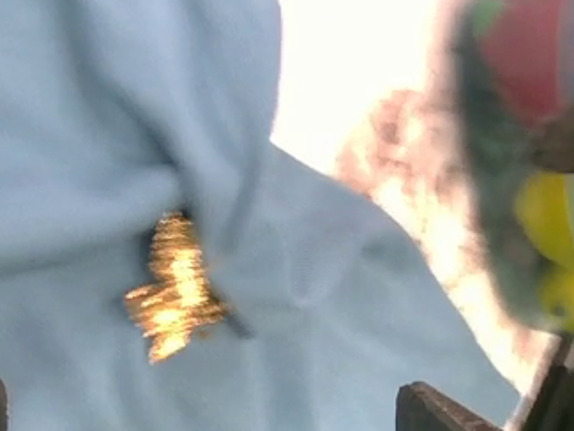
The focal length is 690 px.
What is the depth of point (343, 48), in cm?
28.5
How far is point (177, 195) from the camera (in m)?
0.20
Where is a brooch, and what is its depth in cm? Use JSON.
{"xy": [173, 290], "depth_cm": 21.0}
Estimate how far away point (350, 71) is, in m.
0.29
